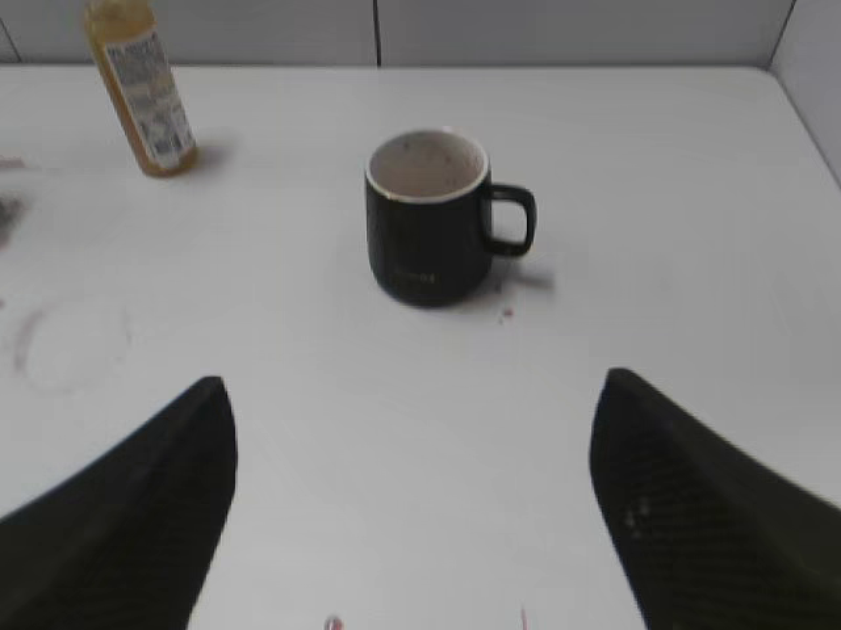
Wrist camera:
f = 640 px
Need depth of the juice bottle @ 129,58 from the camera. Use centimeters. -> 48.0
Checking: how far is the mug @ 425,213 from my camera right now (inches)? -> 15.3
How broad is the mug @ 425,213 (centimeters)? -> 10.8
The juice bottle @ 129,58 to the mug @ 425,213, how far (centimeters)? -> 26.7
